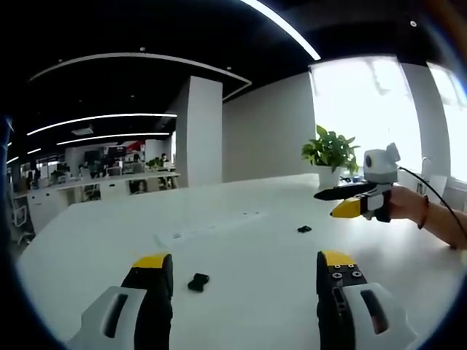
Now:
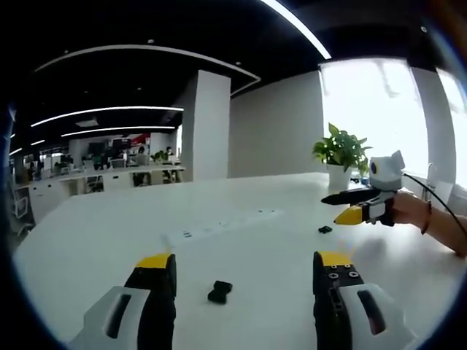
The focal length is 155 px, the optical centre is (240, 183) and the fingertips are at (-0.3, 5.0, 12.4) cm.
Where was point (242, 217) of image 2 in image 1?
[234, 219]
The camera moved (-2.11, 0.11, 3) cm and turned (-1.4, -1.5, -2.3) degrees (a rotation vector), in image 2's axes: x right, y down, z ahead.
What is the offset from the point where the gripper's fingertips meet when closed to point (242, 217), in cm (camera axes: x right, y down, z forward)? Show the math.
Match in image 1: (234, 219)
Lens distortion: small
Corrected for the turn = (234, 219) rotated by (1.4, 1.5, 2.3) degrees = (237, 215)
Disparity in x = 237 - 242 = -5 px, too small to triangulate
Depth: about 35.9 cm
Right of the camera: about 0.5 cm
Down from the camera: about 8.1 cm
Offset = (right, down, depth) - fingertips = (0.5, 8.1, 35.9) - (-0.3, 5.0, 12.4) = (0.8, 3.1, 23.5) cm
Between the fingers? no
